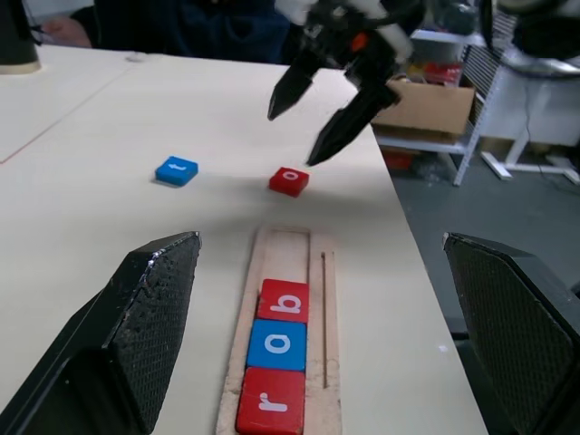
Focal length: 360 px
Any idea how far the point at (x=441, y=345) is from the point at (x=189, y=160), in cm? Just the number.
29.1
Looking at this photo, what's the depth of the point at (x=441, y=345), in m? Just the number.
0.236
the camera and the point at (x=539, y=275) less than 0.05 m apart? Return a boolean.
false
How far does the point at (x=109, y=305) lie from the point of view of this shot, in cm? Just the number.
6.3
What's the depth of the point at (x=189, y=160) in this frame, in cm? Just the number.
37.6
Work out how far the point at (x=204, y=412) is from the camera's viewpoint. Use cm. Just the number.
18.8
